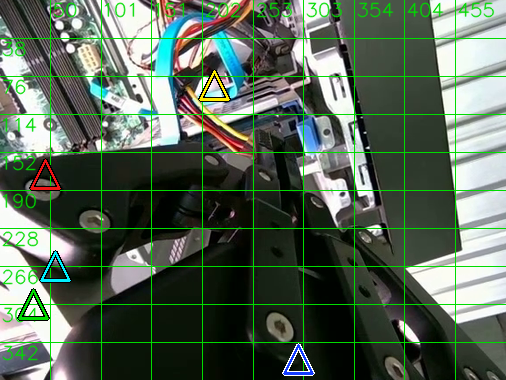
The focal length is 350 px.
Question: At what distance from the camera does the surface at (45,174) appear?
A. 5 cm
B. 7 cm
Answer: B

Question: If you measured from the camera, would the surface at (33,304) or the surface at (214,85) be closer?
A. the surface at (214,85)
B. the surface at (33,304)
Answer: B

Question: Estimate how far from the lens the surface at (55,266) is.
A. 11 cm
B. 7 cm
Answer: B

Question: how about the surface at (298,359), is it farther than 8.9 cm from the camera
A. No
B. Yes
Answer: A

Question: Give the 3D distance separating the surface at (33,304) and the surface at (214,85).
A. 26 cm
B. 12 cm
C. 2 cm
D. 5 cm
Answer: A

